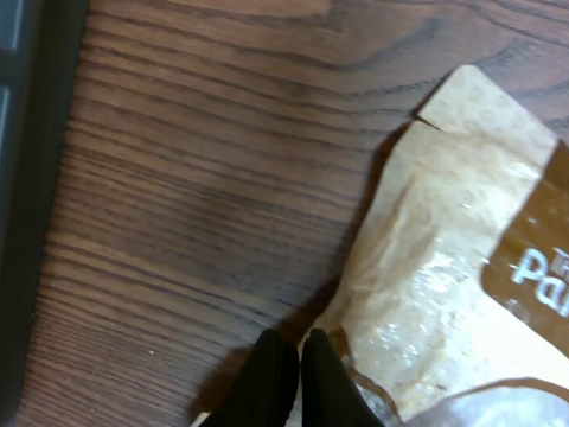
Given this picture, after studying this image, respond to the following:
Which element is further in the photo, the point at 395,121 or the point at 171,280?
the point at 171,280

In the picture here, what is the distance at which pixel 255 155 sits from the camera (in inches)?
6.09

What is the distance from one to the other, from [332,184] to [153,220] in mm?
78

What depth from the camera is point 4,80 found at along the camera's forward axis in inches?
4.42

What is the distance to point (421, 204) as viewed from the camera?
122 mm

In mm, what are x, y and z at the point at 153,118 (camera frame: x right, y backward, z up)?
(-54, -159, 39)

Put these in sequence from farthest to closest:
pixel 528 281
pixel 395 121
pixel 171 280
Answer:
pixel 171 280 → pixel 395 121 → pixel 528 281

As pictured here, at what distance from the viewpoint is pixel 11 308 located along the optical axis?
159 mm

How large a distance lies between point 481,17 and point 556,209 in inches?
2.79

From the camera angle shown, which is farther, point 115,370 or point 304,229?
point 115,370

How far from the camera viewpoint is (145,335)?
17.6cm

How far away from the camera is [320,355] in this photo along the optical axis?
2.99 inches

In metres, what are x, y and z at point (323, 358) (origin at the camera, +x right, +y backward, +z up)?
(0.007, -0.074, -0.028)

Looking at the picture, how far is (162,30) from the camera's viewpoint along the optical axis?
152mm

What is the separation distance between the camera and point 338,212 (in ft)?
0.502

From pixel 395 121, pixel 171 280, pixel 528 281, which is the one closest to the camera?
pixel 528 281

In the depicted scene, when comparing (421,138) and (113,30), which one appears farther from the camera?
(113,30)

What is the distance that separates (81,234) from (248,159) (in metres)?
0.085

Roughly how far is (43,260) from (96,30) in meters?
0.105

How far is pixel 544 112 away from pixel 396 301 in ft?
0.287

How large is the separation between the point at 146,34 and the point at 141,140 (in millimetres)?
42

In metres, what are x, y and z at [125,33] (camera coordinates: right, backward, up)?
(-0.065, -0.155, 0.073)

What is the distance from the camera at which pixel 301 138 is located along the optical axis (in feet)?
0.494
